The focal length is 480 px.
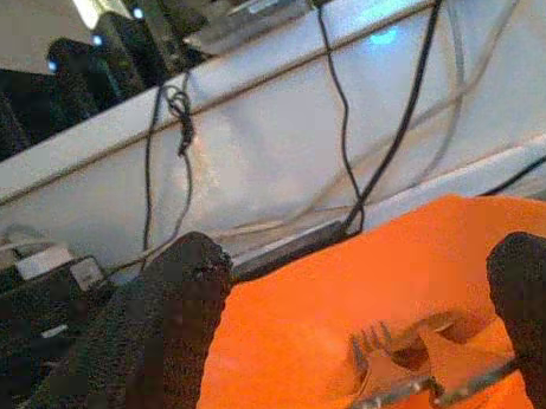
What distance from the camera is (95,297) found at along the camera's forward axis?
0.51 metres

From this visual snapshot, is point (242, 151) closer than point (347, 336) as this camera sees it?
No

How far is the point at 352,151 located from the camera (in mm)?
499

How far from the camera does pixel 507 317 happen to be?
0.305 feet

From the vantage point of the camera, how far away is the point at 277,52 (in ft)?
1.59

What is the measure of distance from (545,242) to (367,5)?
42.4 centimetres

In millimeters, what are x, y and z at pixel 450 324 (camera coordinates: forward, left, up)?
(259, -100, -68)

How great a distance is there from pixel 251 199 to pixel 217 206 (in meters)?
0.04

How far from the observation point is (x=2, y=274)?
51.5cm

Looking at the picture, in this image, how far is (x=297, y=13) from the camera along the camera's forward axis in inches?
18.15

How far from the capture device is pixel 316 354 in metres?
0.28

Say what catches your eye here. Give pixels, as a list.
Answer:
- fork (392, 372)

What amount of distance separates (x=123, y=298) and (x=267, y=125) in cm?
44.6

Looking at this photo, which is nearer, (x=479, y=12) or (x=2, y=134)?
(x=479, y=12)

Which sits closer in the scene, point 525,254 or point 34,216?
point 525,254

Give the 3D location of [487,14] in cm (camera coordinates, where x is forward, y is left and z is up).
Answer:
(44.6, -20.4, 18.1)

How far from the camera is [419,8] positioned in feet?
1.49

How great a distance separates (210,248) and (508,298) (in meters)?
0.06
